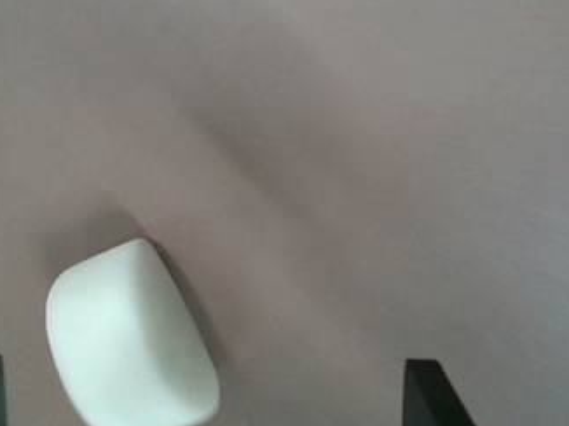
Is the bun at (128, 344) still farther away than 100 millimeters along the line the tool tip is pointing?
no

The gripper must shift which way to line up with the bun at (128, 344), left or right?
left

